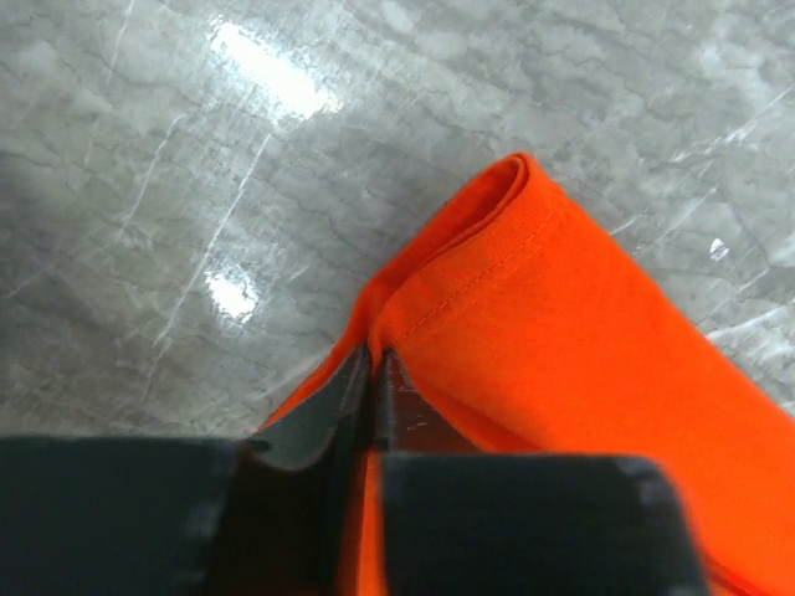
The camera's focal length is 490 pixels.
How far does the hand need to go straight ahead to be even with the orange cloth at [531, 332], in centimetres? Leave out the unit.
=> 1.0
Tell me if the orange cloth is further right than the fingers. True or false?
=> True
